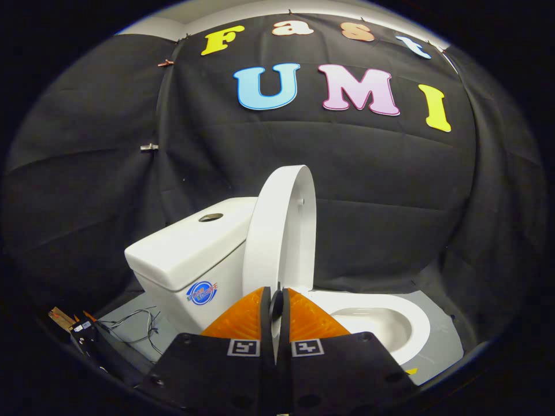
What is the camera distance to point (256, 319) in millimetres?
90

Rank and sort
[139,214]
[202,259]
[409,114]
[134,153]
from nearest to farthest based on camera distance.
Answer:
[202,259], [409,114], [134,153], [139,214]

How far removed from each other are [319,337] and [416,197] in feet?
2.716

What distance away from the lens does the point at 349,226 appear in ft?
2.472

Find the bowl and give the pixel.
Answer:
(411, 324)

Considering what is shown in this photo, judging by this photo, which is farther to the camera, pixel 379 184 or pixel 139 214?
pixel 139 214

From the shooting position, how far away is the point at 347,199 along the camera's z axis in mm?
722

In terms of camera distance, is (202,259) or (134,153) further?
(134,153)

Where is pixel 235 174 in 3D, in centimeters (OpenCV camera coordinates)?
(-17.8, -16.6, 78.2)

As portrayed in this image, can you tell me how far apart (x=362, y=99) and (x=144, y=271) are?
2.932 ft

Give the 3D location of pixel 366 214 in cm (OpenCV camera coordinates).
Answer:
(36.6, 2.6, 72.2)

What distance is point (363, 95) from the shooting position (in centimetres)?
59.8

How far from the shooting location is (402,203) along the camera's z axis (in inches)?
26.56

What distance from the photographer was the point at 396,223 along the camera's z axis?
0.707m

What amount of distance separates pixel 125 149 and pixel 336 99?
967 millimetres

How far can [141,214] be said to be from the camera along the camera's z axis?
77.6 centimetres

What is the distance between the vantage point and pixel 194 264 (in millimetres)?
179

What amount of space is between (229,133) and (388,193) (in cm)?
72.3
